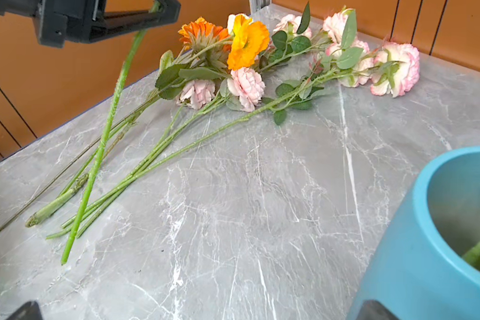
[request] Advance the TCP 6 centimeters along its approach direction: would it remain short of the blue vase near (418,253)?
[reply] No
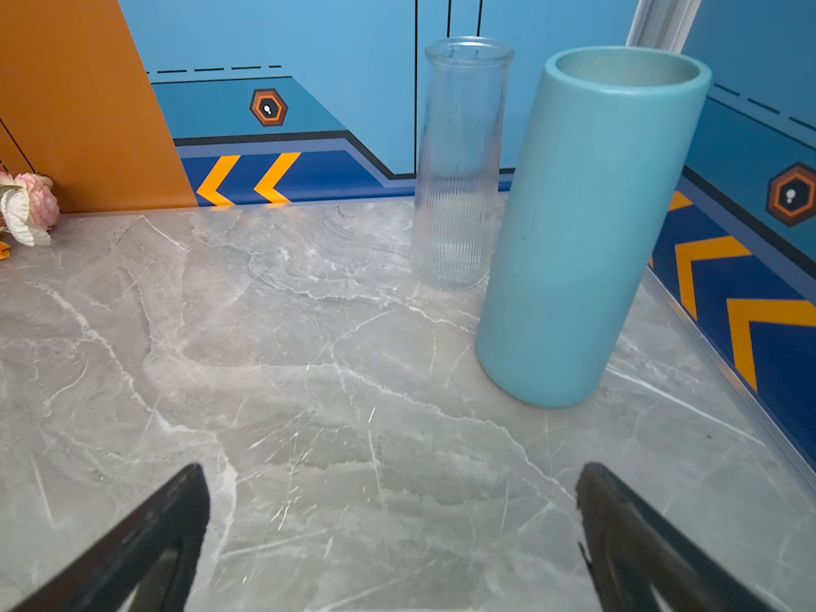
[request] Advance the TCP 20 centimeters along its approach direction: would it remain short of the blue vase?
[reply] No
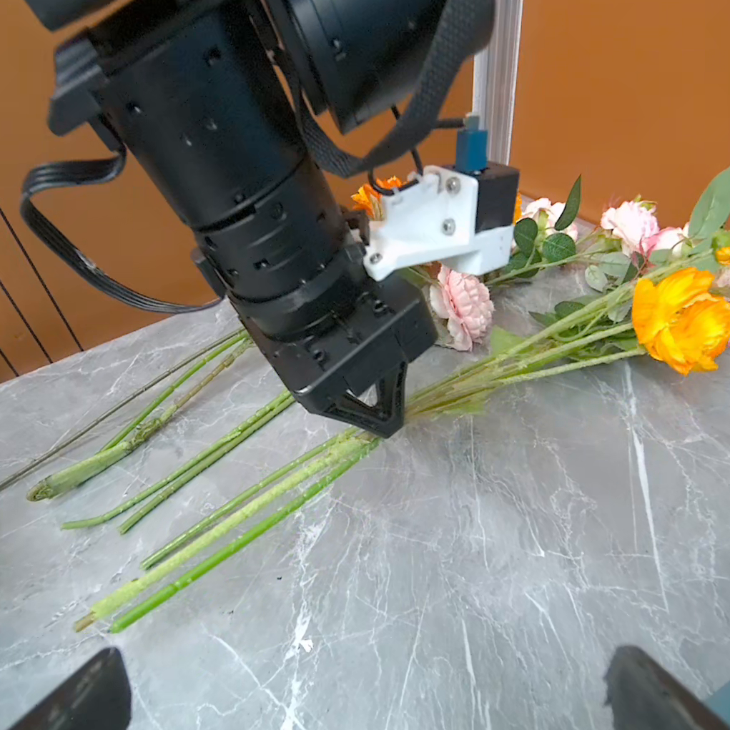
[request] Advance the TCP 60 centimeters along its approach direction: would it remain short of the orange bloom near (678,319)?
[reply] No
